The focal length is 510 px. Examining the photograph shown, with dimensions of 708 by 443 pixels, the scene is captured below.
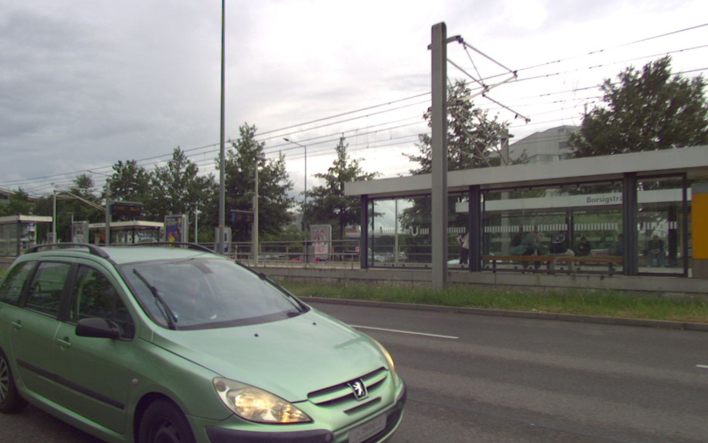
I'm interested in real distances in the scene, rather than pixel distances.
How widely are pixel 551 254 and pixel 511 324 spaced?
14.4ft

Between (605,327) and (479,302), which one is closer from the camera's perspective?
(605,327)

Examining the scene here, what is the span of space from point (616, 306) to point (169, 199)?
5561cm

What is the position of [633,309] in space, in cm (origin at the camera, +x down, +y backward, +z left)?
(166, -1024, -535)

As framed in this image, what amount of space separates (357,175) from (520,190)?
3440 centimetres

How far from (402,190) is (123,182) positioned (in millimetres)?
58068

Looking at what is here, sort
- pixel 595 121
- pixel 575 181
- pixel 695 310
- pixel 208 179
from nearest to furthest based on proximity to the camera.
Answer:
pixel 695 310
pixel 575 181
pixel 595 121
pixel 208 179

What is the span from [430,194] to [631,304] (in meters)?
5.80

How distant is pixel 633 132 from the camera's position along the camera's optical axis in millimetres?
30327

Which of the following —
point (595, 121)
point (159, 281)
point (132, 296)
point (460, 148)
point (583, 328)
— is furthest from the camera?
point (460, 148)

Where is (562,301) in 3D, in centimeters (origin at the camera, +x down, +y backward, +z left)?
(169, -1130, -445)

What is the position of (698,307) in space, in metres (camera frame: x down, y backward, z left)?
(1.59, -10.22, -6.52)

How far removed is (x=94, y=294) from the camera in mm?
4554

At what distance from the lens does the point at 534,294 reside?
12.7m

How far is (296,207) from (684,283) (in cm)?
3844

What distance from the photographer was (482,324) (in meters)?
9.63

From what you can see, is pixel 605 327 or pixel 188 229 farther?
pixel 188 229

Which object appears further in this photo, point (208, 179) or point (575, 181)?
point (208, 179)

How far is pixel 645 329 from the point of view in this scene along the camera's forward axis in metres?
8.97

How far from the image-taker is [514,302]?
11.2 metres

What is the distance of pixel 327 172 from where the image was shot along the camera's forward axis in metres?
46.5

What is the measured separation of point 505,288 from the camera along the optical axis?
13.2 metres

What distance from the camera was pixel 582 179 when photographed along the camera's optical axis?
13119 millimetres
